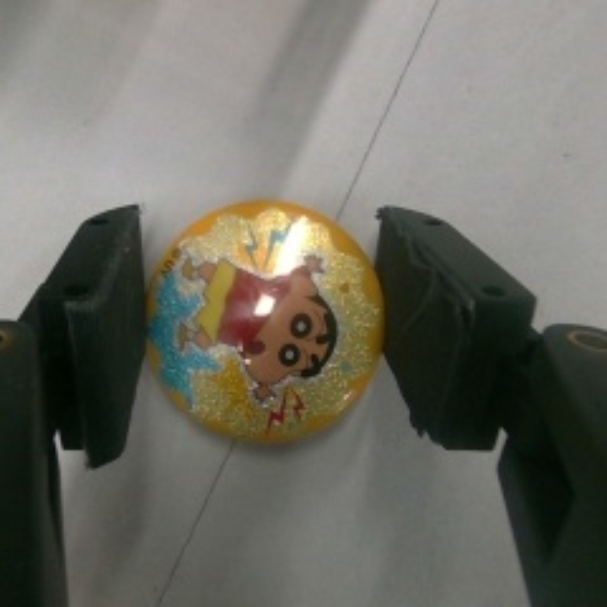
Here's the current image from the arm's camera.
Could you tell me the width of the round yellow glittery badge? -> I'd estimate 1.6 inches.
the depth at the round yellow glittery badge? -> 3.6 inches, roughly.
